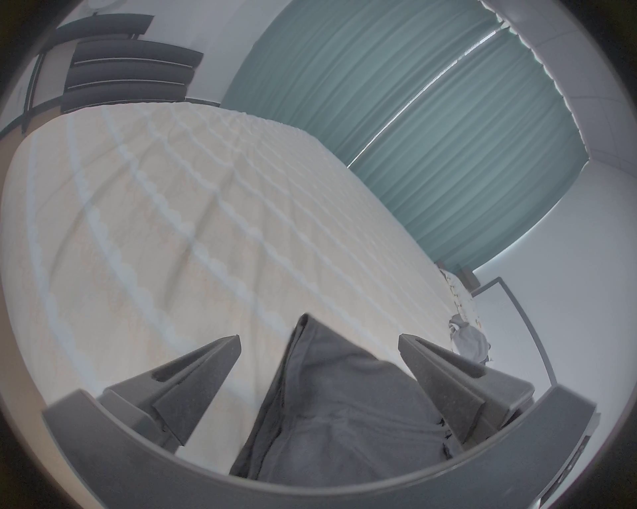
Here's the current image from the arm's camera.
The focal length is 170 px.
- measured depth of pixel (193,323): 12.3 centimeters
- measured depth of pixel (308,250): 28.9 centimeters
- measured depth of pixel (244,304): 16.6 centimeters
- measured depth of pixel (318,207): 40.7 centimeters
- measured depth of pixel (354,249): 40.6 centimeters
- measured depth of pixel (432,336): 43.5 centimeters
